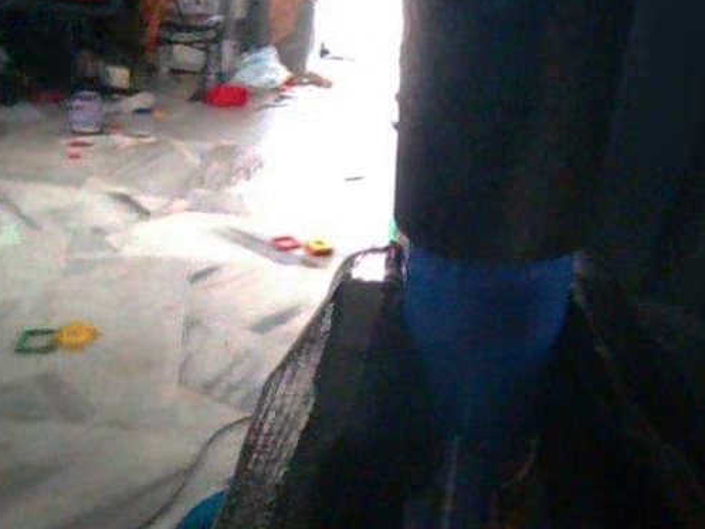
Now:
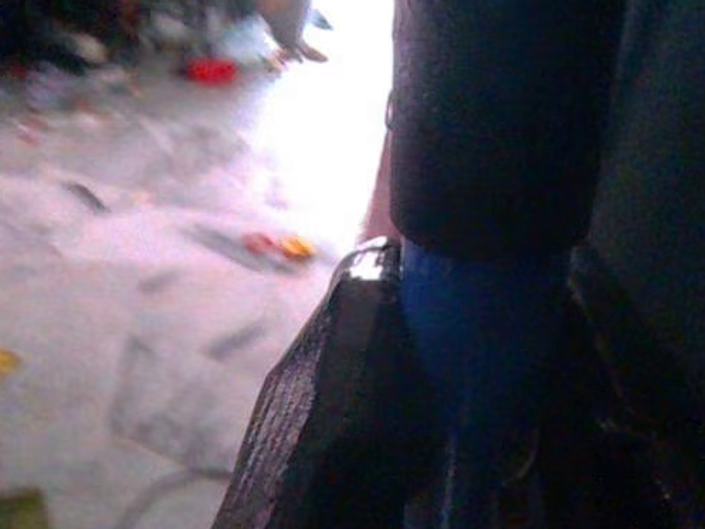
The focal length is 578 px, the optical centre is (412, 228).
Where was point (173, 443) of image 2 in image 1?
[232, 396]
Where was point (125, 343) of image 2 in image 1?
[183, 321]
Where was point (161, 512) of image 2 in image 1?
[228, 446]
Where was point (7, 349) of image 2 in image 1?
[86, 324]
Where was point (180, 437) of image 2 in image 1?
[238, 392]
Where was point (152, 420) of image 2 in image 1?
[212, 379]
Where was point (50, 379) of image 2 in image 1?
[124, 347]
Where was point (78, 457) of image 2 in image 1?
[156, 405]
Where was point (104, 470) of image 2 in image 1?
[178, 415]
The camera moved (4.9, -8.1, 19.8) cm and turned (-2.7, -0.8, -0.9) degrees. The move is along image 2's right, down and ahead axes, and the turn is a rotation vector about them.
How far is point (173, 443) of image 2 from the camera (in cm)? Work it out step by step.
Same point in image 1: (232, 396)
Lens distortion: small
Without the rotation = (232, 396) rotated by (2.7, 0.8, 0.9) degrees = (241, 363)
Disparity in y = 363 − 443 = -80 px
Pixels from centre = 363 − 228 = 135 px
Depth = (focal length × move down − pixels from centre × move ahead) / disparity = (578 × (-8.1) − 135 × 19.8) / (-80) = (-4681.8 − 2673) / (-80) = -7354.8 / (-80) = 91.9 cm
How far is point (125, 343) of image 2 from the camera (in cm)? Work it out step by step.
Same point in image 1: (183, 321)
Lens distortion: small
Without the rotation = (183, 321) rotated by (2.7, 0.8, 0.9) degrees = (192, 289)
Disparity in x = 192 − 125 = 67 px
Pixels from centre = 192 − 412 = -220 px
Depth = (focal length × move right − pixels from centre × move ahead) / disparity = (578 × 4.9 − (-220) × 19.8) / 67 = (2832.2 − (-4356)) / 67 = 7188.2 / 67 = 107.3 cm
